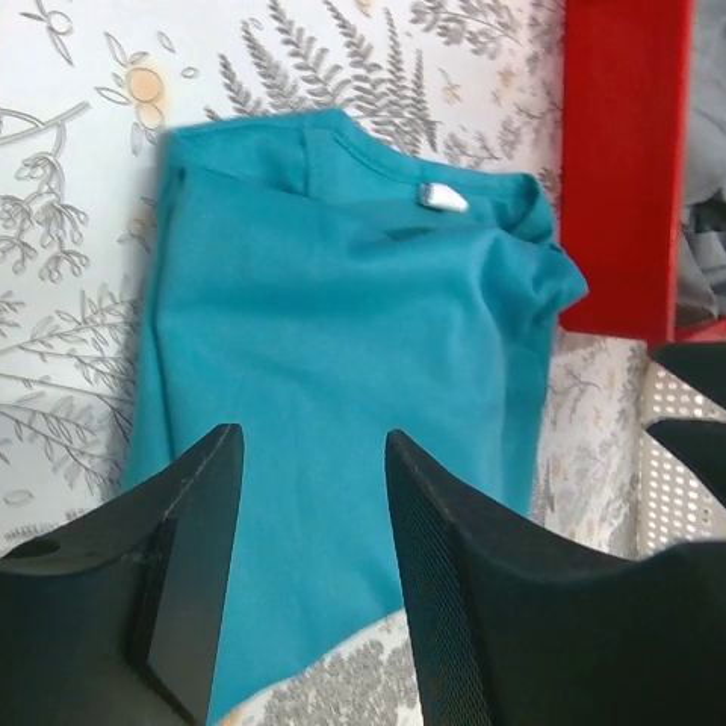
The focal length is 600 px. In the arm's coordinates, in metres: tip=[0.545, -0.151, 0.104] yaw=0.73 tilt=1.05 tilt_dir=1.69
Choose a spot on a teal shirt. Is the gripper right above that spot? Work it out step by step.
Teal shirt: at (328, 313)
Spot straight below the gripper: (163, 409)
Offset right in the image ~ 0.069 m
Offset up in the image ~ 0.032 m
Image right, in the arm's axes = (cos(yaw), sin(yaw)) = (cos(0.73), sin(0.73)) = (0.745, 0.667)
Image up, in the arm's axes = (-sin(yaw), cos(yaw)) = (-0.667, 0.745)
Move = offset right * image right + offset up * image up = 0.069 * (0.745, 0.667) + 0.032 * (-0.667, 0.745) = (0.030, 0.070) m
New position = tip + move = (0.545, -0.151) + (0.030, 0.070) = (0.575, -0.081) m
Length of the move = sqrt(0.030**2 + 0.070**2) = 0.076 m
Lined up (within 0.02 m)? 0.076 >= 0.02, so no
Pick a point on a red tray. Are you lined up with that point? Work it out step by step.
Red tray: at (626, 49)
Spot straight below the gripper: (163, 409)
Offset right in the image ~ 0.296 m
Offset up in the image ~ 0.197 m
Image right, in the arm's axes = (cos(yaw), sin(yaw)) = (cos(0.73), sin(0.73)) = (0.745, 0.667)
Image up, in the arm's axes = (-sin(yaw), cos(yaw)) = (-0.667, 0.745)
Move = offset right * image right + offset up * image up = 0.296 * (0.745, 0.667) + 0.197 * (-0.667, 0.745) = (0.089, 0.344) m
New position = tip + move = (0.545, -0.151) + (0.089, 0.344) = (0.634, 0.193) m
Length of the move = sqrt(0.089**2 + 0.344**2) = 0.355 m
Lined up (within 0.02 m)? 0.355 >= 0.02, so no
